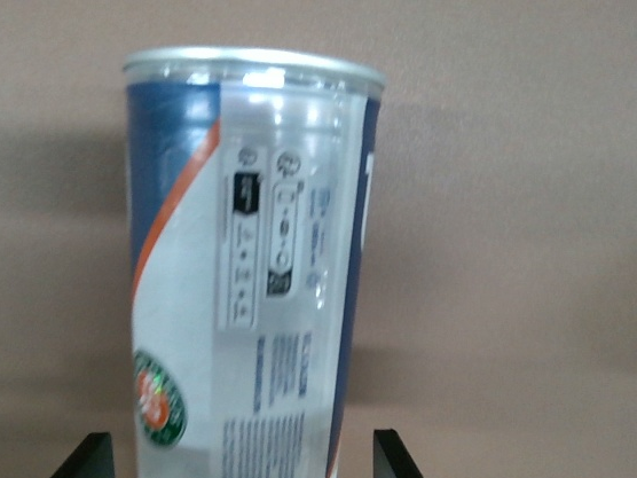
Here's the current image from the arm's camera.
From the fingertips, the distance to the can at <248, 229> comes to 90 millimeters.
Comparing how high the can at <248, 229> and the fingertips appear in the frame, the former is higher.
